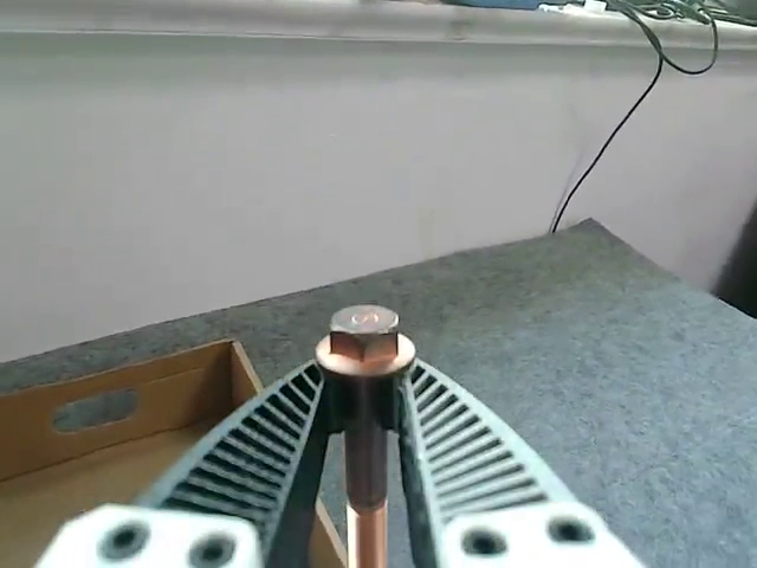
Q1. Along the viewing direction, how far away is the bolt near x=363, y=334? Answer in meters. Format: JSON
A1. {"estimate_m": 0.109}

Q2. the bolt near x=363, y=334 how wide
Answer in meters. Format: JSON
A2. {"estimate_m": 0.015}

